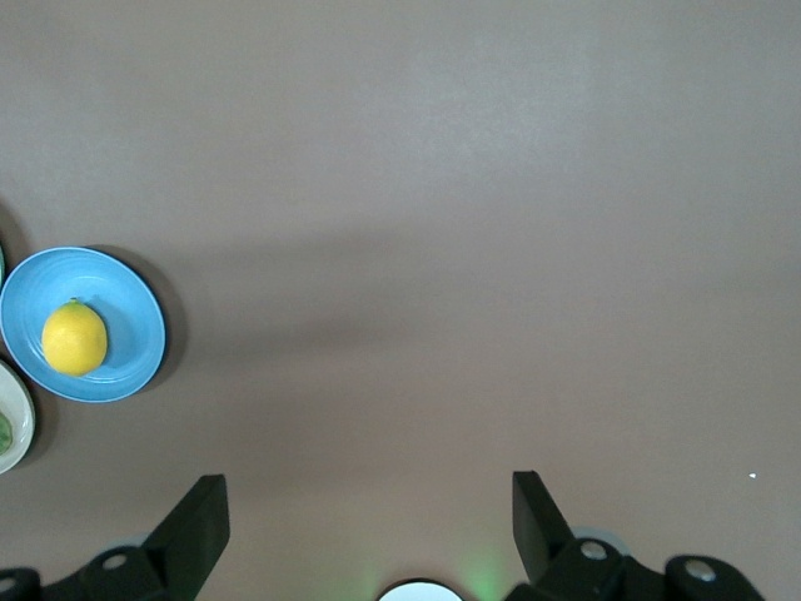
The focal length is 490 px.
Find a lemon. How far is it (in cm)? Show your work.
Position in the image: (74, 339)
Endpoints: (49, 315), (99, 365)
Size in pixels = √((99 − 49)² + (365 − 315)²) = 71 px
Physical size ≈ 7.7 cm
Distance = focal length × physical size ÷ size in pixels = 490 × 7.7 ÷ 71 = 53.1 cm
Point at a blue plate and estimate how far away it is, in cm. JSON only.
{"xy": [127, 314], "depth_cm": 59.2}
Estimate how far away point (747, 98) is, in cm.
53.8
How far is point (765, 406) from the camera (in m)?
0.634
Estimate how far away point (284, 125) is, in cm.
54.7
